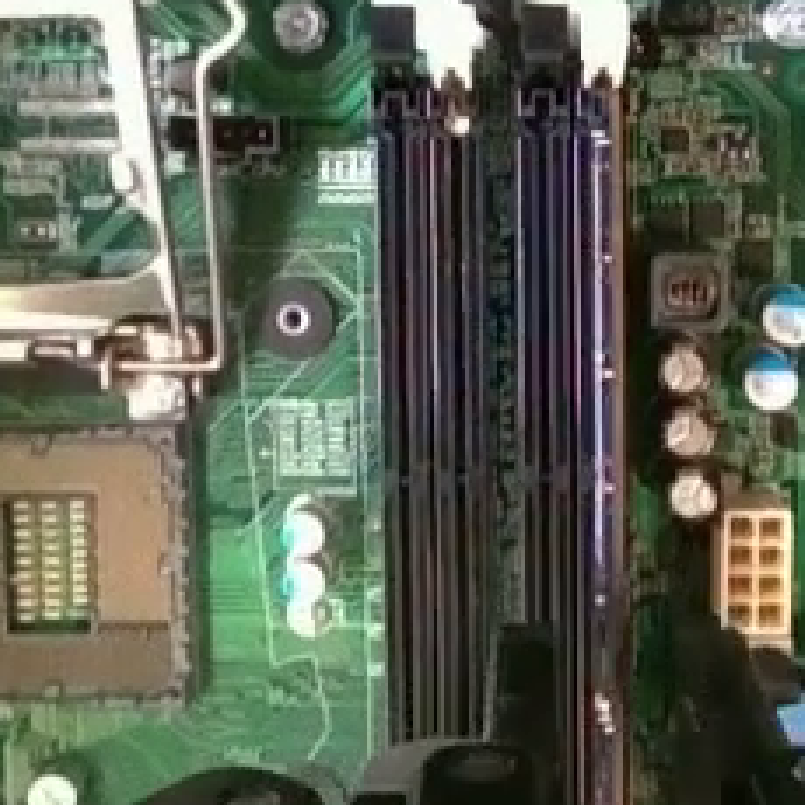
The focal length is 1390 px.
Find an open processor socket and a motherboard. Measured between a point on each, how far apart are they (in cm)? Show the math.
Open processor socket: pixel (54, 561), depth ≈ 20.9 cm
Motherboard: pixel (285, 442), depth ≈ 20.9 cm
Gap in the image plane ≈ 3.9 cm
Depth gap = 20.9 - 20.9 = 0.0 cm
Total distance = sqrt(gap in the image plane^2 + depth gap^2) = sqrt(3.9^2 + 0.0^2) = 3.9 cm
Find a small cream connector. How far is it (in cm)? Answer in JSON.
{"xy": [754, 575], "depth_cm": 19.9}
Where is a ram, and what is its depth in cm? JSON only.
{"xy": [568, 442], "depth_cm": 20.3}
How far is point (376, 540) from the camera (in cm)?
21.0
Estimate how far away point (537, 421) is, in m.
0.202
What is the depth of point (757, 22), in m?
0.205
